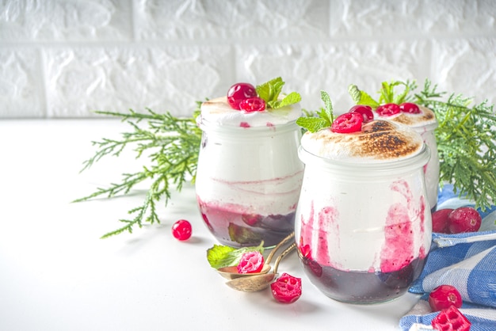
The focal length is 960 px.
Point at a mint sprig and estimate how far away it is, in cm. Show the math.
Position in the image: (383, 93)
Edge pixels: (351, 97), (416, 87)
Apparent span = sqrt((416 - 351)**2 + (97 - 87)**2) = 66 px
True span ~ 4.2 cm
Distance = focal length * true span / apparent span = 960 * 4.2 / 66 = 61.1 cm
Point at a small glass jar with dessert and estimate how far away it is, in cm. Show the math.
Position in the image: (363, 208)
Edge pixels: (363, 108), (363, 302)
Apparent span = 302 - 108 = 194 px
True span ~ 9.9 cm
Distance = focal length * true span / apparent span = 960 * 9.9 / 194 = 49.0 cm
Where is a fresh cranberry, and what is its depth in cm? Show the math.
Position in the image: (444, 298)
Edge pixels: (429, 300), (460, 295)
Apparent span = sqrt((460 - 429)**2 + (300 - 295)**2) = 31 px
True span ~ 1.7 cm
Distance = focal length * true span / apparent span = 960 * 1.7 / 31 = 52.6 cm
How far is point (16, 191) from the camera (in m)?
0.695
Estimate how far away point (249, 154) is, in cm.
54.9
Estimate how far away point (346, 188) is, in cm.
48.7
